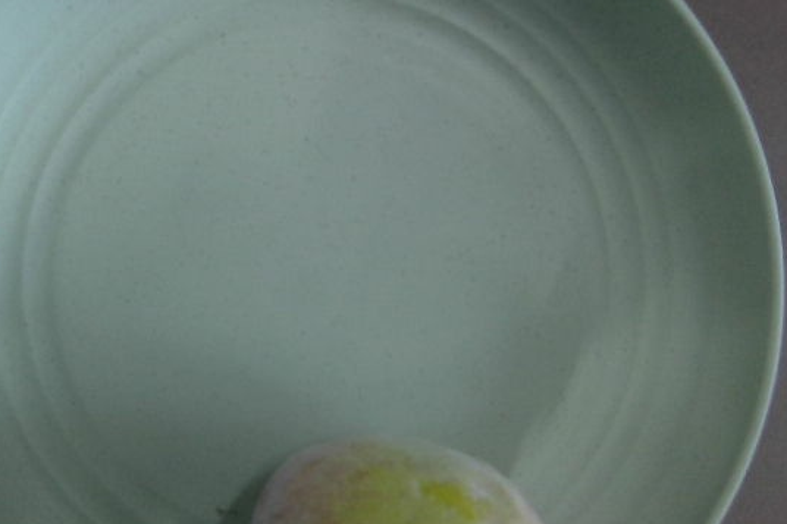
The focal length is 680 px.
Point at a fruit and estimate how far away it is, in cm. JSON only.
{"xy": [361, 505], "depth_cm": 13.5}
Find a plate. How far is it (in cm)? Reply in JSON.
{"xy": [260, 163], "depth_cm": 18.6}
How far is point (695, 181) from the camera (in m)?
0.174
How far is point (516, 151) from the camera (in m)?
0.186
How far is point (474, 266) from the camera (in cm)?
18.7
